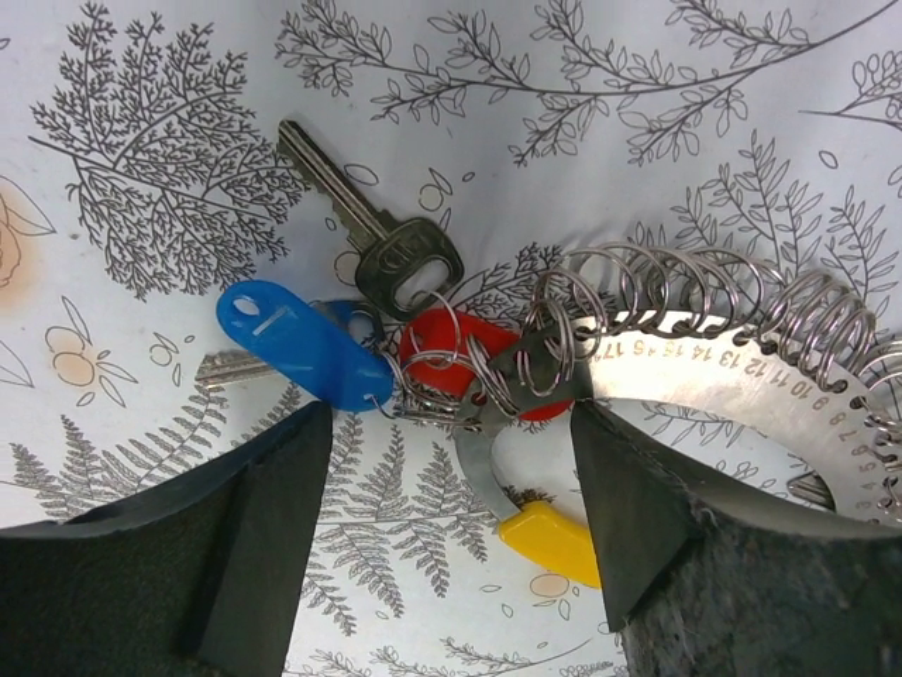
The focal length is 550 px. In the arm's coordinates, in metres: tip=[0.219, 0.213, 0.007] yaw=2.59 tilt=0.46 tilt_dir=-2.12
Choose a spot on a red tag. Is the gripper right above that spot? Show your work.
Red tag: pixel (433, 327)
Going straight down, the gripper lands at: (453, 411)
Offset right in the image ≈ -0.005 m
Offset up in the image ≈ 0.025 m
Image right, in the arm's axes = (cos(yaw), sin(yaw)) = (cos(2.59), sin(2.59)) = (-0.852, 0.524)
Image up, in the arm's axes = (-sin(yaw), cos(yaw)) = (-0.524, -0.852)
Move = offset right * image right + offset up * image up = -0.005 * (-0.852, 0.524) + 0.025 * (-0.524, -0.852) = (-0.009, -0.024) m
Goal = tip + move = (0.219, 0.213) + (-0.009, -0.024) = (0.210, 0.189) m
Length of the move = sqrt((-0.009)^2 + (-0.024)^2) = 0.026 m
Lined up (within 0.02 m)? 0.026 >= 0.02, so no
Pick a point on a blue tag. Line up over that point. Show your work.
Blue tag: pixel (261, 316)
Going straight down, the gripper lands at: (453, 411)
Offset right in the image ≈ -0.046 m
Offset up in the image ≈ 0.031 m
Image right, in the arm's axes = (cos(yaw), sin(yaw)) = (cos(2.59), sin(2.59)) = (-0.852, 0.524)
Image up, in the arm's axes = (-sin(yaw), cos(yaw)) = (-0.524, -0.852)
Move = offset right * image right + offset up * image up = -0.046 * (-0.852, 0.524) + 0.031 * (-0.524, -0.852) = (0.023, -0.051) m
Goal = tip + move = (0.219, 0.213) + (0.023, -0.051) = (0.242, 0.162) m
Length of the move = sqrt(0.023^2 + (-0.051)^2) = 0.056 m
Lined up before moving (within 0.02 m)? 0.056 >= 0.02, so no
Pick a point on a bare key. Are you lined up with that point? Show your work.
Bare key: pixel (396, 247)
Going straight down, the gripper lands at: (453, 411)
Offset right in the image ≈ -0.013 m
Offset up in the image ≈ 0.045 m
Image right, in the arm's axes = (cos(yaw), sin(yaw)) = (cos(2.59), sin(2.59)) = (-0.852, 0.524)
Image up, in the arm's axes = (-sin(yaw), cos(yaw)) = (-0.524, -0.852)
Move = offset right * image right + offset up * image up = -0.013 * (-0.852, 0.524) + 0.045 * (-0.524, -0.852) = (-0.013, -0.045) m
Goal = tip + move = (0.219, 0.213) + (-0.013, -0.045) = (0.206, 0.168) m
Length of the move = sqrt((-0.013)^2 + (-0.045)^2) = 0.047 m
Lined up (within 0.02 m)? 0.047 >= 0.02, so no
